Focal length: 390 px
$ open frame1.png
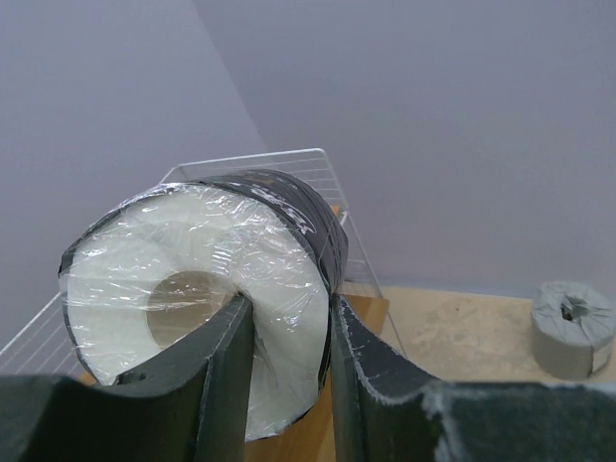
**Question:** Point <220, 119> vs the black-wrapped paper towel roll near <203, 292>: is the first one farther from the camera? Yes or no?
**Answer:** Yes.

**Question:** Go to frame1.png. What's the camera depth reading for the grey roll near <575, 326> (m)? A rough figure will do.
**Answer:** It's about 0.51 m away.

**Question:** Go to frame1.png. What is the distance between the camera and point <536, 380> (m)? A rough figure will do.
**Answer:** It's about 0.59 m away.

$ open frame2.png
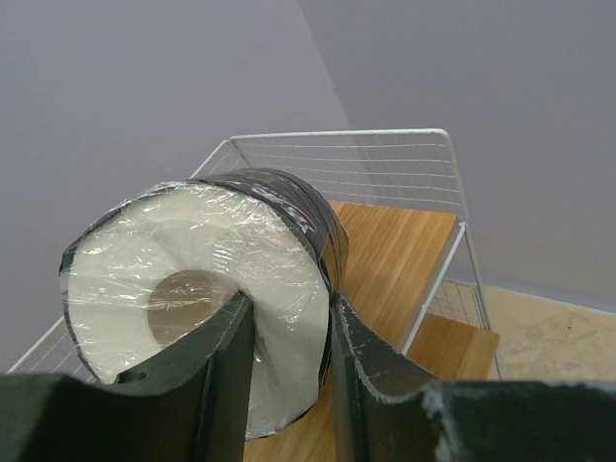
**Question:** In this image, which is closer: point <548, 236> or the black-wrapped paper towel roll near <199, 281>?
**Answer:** The black-wrapped paper towel roll near <199, 281>, I think.

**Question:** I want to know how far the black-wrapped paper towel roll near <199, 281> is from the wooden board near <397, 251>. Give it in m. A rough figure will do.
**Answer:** About 0.17 m, straight-line.

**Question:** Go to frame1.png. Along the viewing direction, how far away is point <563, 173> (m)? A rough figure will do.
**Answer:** Looks like 0.51 m.

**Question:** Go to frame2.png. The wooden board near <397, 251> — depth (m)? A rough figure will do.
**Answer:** 0.26 m.

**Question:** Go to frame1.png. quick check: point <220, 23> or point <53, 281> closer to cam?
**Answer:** I'd say point <53, 281>.

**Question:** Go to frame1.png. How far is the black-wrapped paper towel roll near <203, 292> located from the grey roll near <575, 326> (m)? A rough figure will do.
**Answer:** Around 0.56 m.

